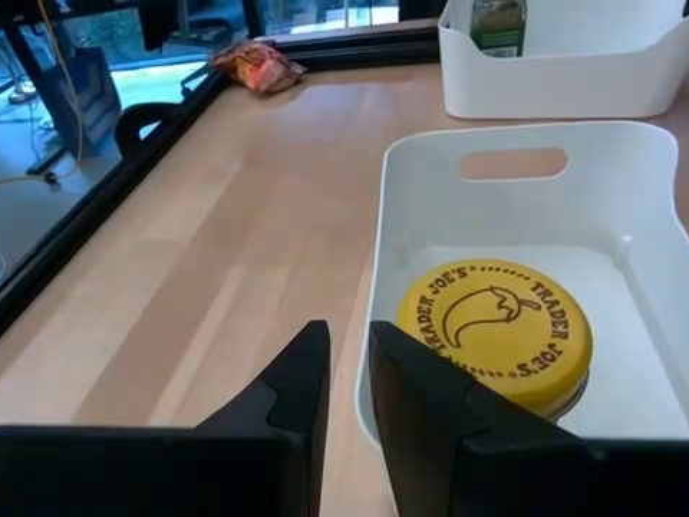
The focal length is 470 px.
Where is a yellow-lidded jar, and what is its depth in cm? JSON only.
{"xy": [497, 318], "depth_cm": 12.3}
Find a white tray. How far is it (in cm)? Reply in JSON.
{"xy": [640, 52], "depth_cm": 34.6}
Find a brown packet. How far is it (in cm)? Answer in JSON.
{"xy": [251, 62], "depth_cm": 58.5}
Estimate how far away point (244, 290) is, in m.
0.316
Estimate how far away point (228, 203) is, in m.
0.401
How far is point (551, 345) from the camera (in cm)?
11.4
